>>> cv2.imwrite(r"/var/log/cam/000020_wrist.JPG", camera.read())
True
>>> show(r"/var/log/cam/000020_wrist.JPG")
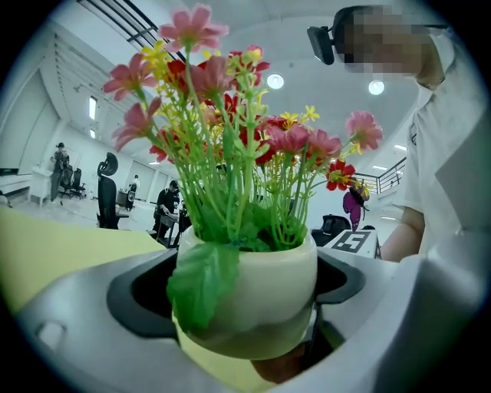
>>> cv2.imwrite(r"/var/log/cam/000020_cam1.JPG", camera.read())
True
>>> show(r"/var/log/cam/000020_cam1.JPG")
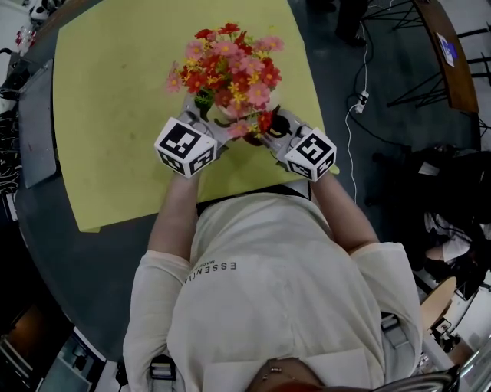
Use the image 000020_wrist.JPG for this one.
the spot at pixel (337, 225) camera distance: 0.86 meters
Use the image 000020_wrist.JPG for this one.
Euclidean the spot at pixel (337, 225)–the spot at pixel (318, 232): 0.23 meters
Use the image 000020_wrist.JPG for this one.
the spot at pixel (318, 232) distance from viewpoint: 1.05 meters
